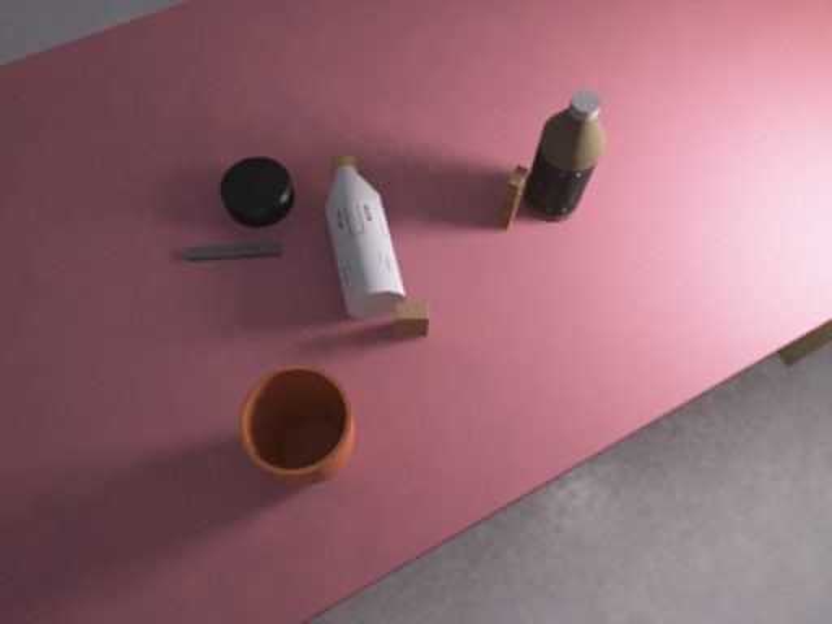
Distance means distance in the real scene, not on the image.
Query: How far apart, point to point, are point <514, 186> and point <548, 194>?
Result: 2 in
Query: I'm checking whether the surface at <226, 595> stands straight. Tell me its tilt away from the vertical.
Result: 90°
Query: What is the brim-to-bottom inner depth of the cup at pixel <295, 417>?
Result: 5 in
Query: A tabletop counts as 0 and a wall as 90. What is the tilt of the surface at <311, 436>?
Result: 0°
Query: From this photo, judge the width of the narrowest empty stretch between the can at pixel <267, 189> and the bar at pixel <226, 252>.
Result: 1 in
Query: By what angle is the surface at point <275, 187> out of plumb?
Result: 89°
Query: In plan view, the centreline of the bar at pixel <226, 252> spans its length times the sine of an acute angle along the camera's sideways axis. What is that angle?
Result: 83°
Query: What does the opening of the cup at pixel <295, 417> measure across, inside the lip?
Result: 4 in
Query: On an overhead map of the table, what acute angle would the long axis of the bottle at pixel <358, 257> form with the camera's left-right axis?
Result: 77°
